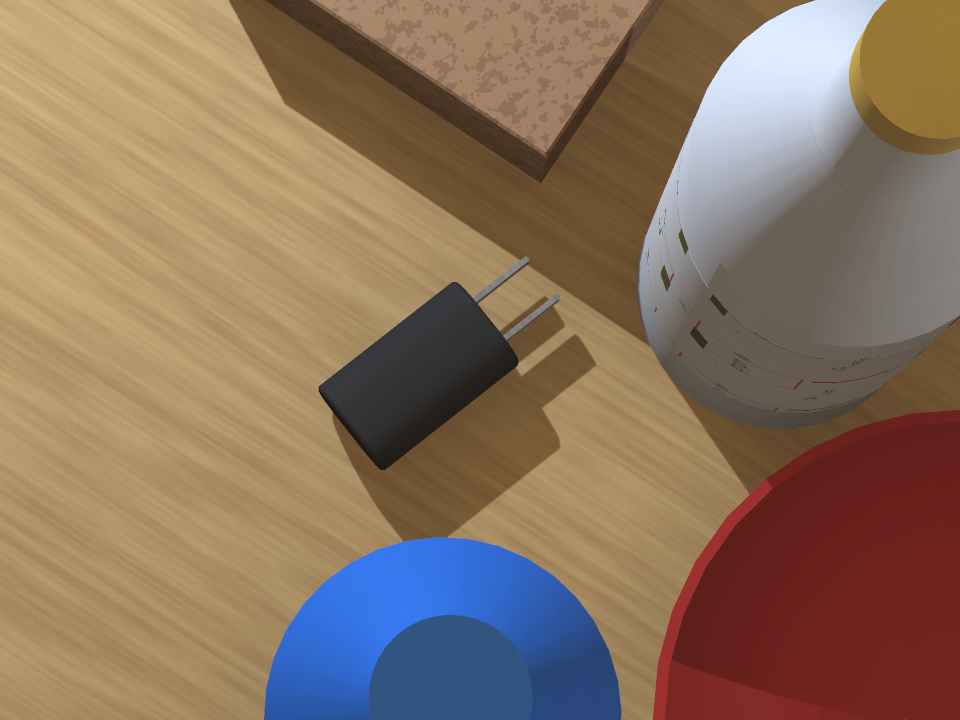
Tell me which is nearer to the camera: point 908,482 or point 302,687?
point 302,687

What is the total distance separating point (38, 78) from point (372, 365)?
0.396 feet

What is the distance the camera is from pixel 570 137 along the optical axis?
3.329 feet

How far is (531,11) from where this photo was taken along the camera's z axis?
982mm

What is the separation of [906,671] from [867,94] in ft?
1.032

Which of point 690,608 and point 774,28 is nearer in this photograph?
point 774,28

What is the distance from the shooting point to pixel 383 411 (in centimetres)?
98.8

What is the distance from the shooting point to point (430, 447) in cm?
100.9

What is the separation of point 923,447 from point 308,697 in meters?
0.242

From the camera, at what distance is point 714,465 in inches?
39.78

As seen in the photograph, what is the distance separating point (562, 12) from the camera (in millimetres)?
983

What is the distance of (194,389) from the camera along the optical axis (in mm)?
1010

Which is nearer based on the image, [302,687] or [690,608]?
[302,687]

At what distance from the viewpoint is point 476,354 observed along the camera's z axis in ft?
3.250

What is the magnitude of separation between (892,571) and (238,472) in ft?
0.568

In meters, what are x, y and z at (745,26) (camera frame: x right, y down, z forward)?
(0.071, -0.089, 1.025)

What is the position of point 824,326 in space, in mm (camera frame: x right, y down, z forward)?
(74, -7, 825)
